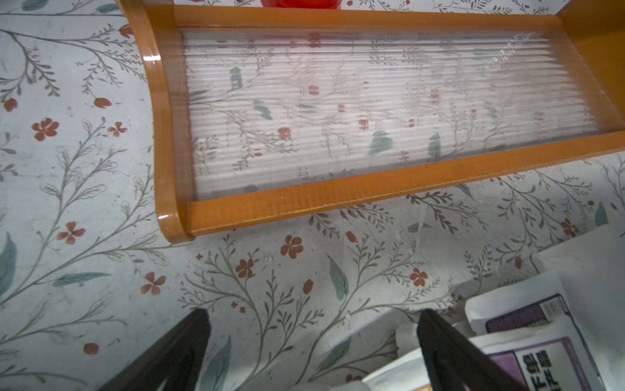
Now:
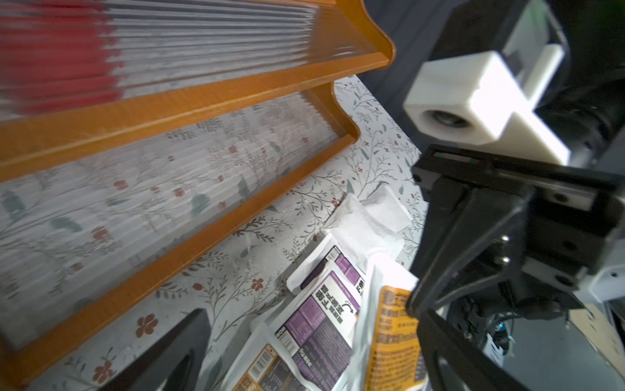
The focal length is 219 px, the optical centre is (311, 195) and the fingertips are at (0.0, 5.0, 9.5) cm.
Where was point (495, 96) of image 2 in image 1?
out of view
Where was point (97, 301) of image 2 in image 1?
[264, 193]
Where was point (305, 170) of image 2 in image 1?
[529, 159]
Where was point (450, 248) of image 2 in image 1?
out of view
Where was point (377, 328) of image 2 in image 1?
out of view
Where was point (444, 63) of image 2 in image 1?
out of view
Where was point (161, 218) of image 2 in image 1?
[338, 141]
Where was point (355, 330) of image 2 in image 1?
out of view
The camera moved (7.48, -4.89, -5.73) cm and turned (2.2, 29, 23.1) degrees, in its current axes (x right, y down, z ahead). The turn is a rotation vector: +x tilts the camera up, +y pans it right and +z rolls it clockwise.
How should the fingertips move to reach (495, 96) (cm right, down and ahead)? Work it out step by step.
Same point in image 1: out of view, so can't triangulate
Depth ≈ 7.7 cm
Right of the camera ≈ 6.5 cm
Down from the camera ≈ -3.2 cm
Offset = (right, down, depth) − fingertips = (6.5, -3.2, 7.7) − (0.0, 5.0, 9.5) = (6.5, -8.2, -1.8) cm
If I closed now, would that point be between the fingertips? no
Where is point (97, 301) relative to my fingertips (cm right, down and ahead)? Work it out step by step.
Same point in image 1: (264, 193)
Lens distortion: small, but non-square pixels can throw off triangulation
Depth ≈ 17.3 cm
Right of the camera ≈ -17.0 cm
Down from the camera ≈ 7.9 cm
Offset = (right, down, depth) − fingertips = (-17.0, 7.9, 17.3) − (0.0, 5.0, 9.5) = (-17.0, 2.9, 7.8) cm
If I closed now, would that point be between the fingertips? no
